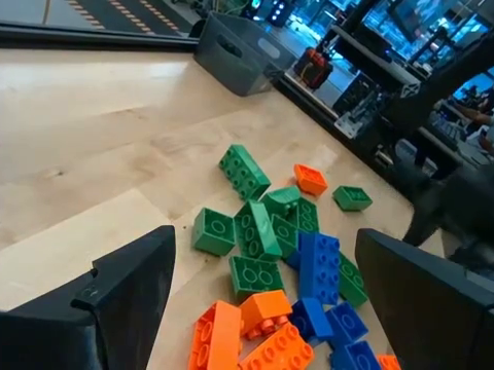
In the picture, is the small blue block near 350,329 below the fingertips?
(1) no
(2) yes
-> 2
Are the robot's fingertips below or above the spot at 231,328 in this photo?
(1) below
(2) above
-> 2
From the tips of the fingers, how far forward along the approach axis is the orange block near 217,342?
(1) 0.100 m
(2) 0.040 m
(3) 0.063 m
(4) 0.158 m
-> 3
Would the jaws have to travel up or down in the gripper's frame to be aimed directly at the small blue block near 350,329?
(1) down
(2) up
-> 1
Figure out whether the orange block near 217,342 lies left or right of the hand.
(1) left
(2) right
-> 1
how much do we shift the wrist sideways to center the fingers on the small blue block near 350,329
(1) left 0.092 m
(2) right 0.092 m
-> 2
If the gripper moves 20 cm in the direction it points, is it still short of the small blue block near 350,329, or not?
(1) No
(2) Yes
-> 1
